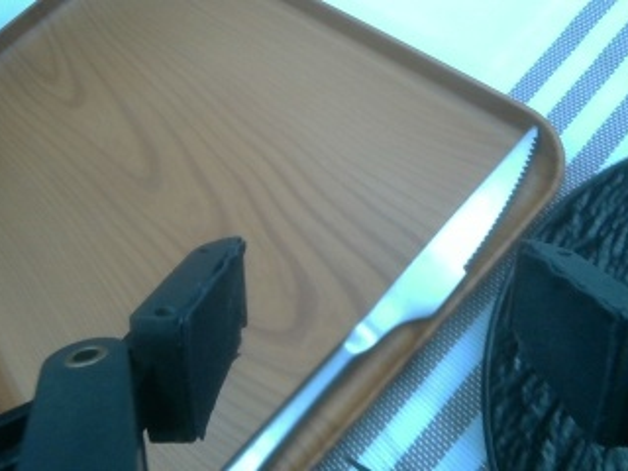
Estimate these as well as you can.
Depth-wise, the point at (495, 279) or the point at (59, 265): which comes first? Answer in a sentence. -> The nearer one is the point at (495, 279).
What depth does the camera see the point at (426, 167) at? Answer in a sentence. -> It's roughly 201 millimeters from the lens.
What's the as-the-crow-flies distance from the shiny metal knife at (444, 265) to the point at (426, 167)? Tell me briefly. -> Straight line: 52 millimeters.
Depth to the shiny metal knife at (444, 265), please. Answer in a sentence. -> The shiny metal knife at (444, 265) sits about 175 millimeters away.
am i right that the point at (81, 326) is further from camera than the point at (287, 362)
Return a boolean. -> true
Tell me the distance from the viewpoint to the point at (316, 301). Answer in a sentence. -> It's roughly 190 millimeters from the lens.
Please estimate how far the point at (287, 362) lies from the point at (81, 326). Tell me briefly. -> Just about 111 millimeters.
